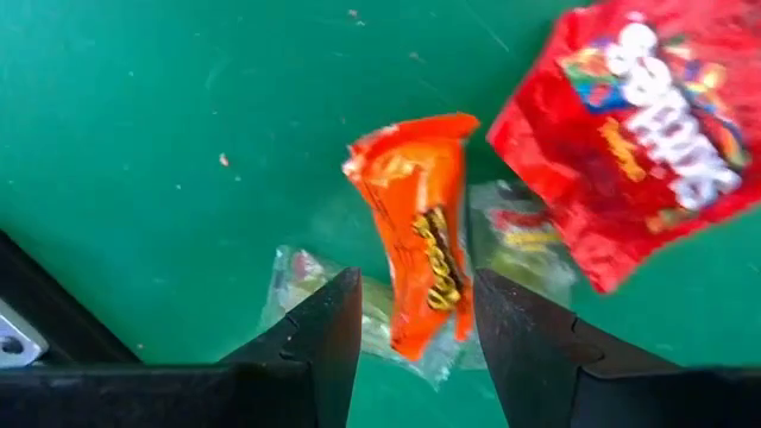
- From the camera's point of view, which way should the gripper move to reach the flat red packet at 629,142, right or left?
= right
- Do you disagree or agree: the gripper isn't to the left of the flat red packet at 629,142 in the wrist camera image.
= disagree
